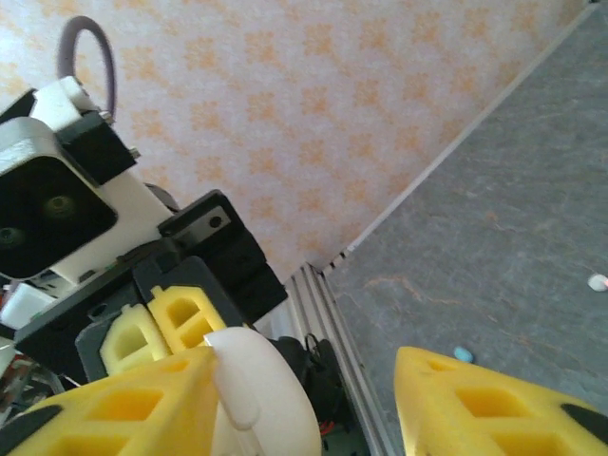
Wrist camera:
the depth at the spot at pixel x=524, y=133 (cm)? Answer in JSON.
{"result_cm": 54.6}

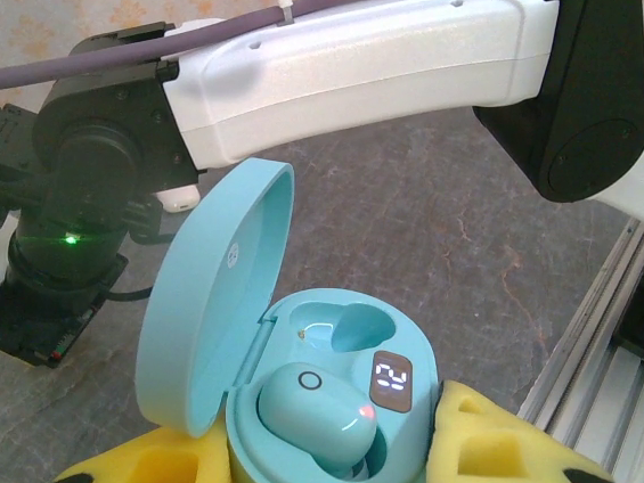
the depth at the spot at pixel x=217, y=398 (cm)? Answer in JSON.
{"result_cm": 7.5}

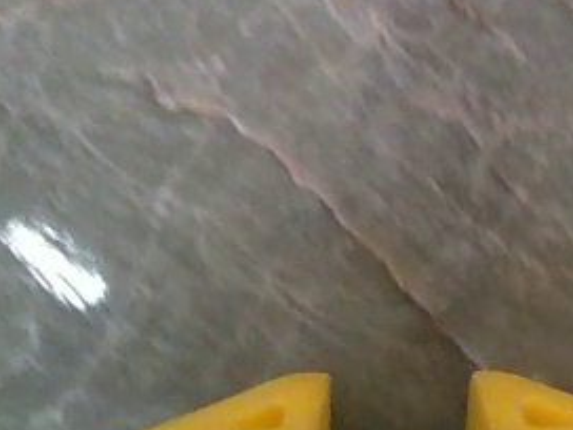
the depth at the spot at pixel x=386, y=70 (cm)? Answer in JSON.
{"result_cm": 8.9}

